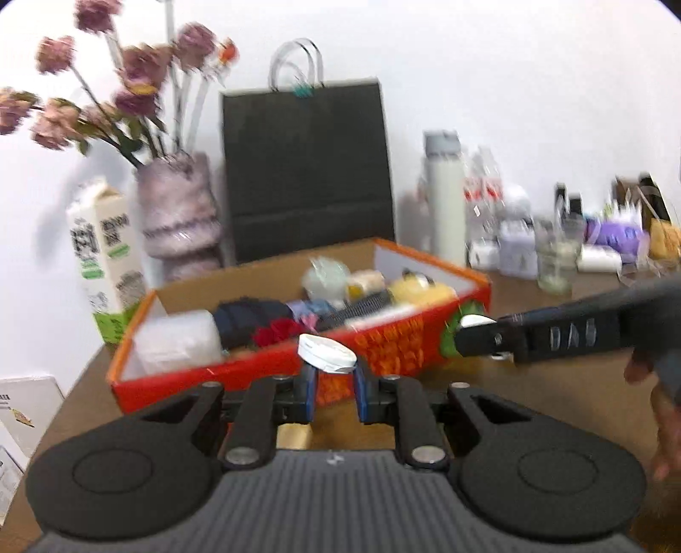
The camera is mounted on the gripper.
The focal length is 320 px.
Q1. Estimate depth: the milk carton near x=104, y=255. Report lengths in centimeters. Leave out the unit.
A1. 32.2

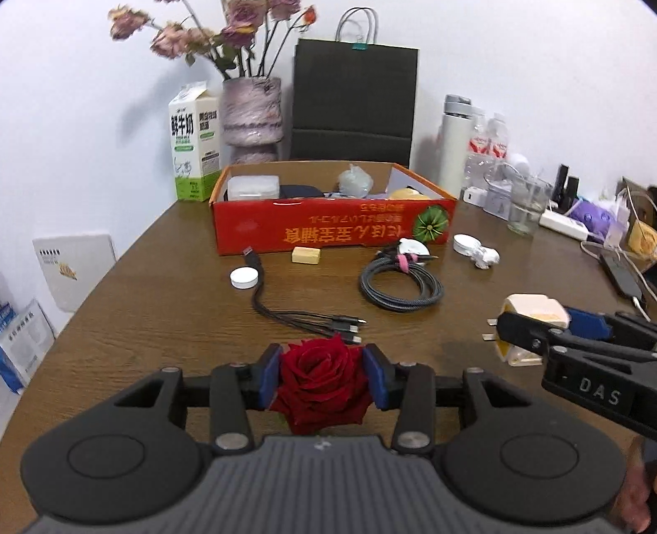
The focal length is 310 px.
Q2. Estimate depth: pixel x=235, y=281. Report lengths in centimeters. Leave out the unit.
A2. 31.0

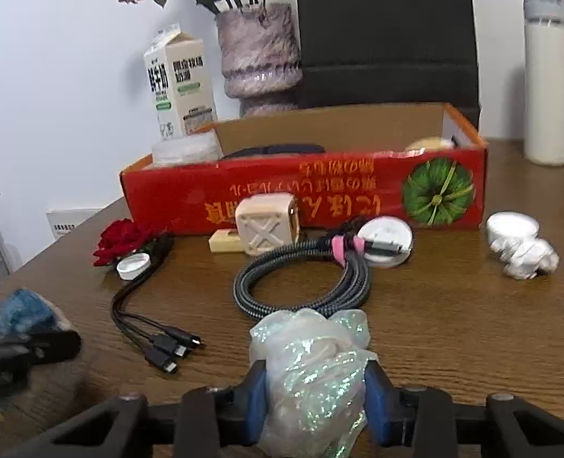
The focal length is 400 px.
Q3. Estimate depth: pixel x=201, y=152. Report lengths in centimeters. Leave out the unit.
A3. 36.7

